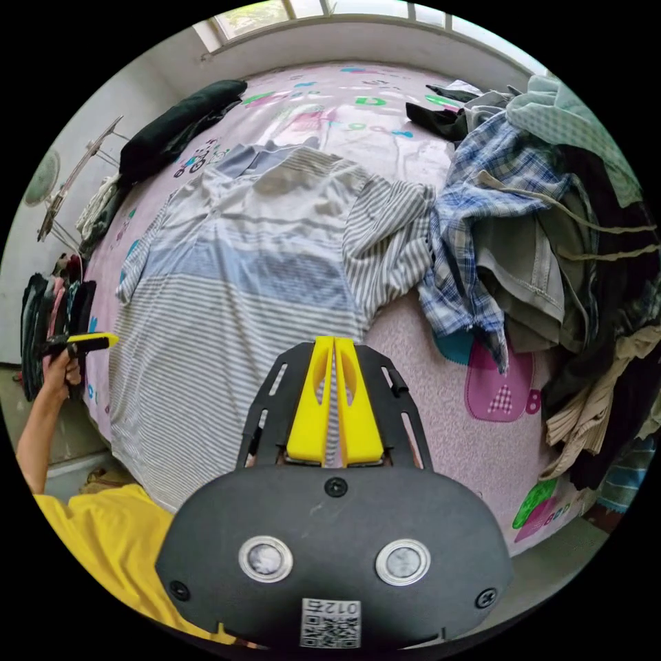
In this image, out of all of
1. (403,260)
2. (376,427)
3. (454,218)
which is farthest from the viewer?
(403,260)

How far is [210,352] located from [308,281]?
6.25 inches

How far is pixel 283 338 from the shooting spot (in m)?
0.223

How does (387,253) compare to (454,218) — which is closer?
(454,218)

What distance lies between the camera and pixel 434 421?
0.201 meters

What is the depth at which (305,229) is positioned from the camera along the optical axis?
0.769 feet

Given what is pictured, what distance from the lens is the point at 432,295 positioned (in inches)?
7.55

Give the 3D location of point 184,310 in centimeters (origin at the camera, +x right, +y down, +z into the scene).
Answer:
(-21.3, -3.8, 23.2)

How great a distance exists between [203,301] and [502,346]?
370 mm

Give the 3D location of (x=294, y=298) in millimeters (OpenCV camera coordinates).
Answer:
(-45, -46, 226)

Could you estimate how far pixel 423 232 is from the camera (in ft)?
0.657

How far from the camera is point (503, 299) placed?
17.3 centimetres

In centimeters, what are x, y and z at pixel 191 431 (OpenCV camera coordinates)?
(-20.7, 13.9, 21.9)

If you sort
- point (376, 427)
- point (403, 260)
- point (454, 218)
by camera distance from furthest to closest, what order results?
point (403, 260), point (454, 218), point (376, 427)

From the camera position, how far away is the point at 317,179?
0.766 feet

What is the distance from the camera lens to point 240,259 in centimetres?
23.2

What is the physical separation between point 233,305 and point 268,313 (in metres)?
0.052

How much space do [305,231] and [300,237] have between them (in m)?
0.012

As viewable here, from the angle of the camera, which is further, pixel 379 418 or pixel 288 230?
pixel 288 230

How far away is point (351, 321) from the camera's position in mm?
221

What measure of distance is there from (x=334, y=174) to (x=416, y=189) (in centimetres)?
12.1

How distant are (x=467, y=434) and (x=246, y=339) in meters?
0.307

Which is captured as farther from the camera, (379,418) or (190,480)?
(190,480)
